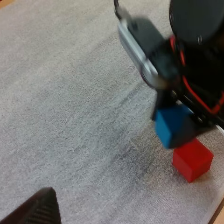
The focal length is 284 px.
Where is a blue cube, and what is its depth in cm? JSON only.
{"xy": [171, 126], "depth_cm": 33.9}
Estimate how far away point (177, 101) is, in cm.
34.2
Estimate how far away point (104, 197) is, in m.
0.400
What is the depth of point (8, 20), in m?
0.684
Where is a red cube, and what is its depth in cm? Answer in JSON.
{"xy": [193, 160], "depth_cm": 38.3}
